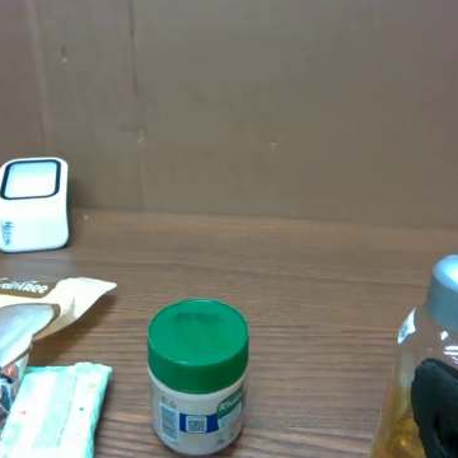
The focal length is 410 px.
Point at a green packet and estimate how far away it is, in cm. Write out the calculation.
Position in the image: (50, 425)
Edge pixels: (13, 403), (96, 421)
Size in pixels = √((96 − 13)² + (421 − 403)²) = 85 px
True size ≈ 6.0 cm
Depth = focal length × true size ÷ size in pixels = 410 × 6.0 ÷ 85 = 28.9 cm
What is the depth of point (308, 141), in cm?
57.6
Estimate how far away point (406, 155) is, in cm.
56.8
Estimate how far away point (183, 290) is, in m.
0.451
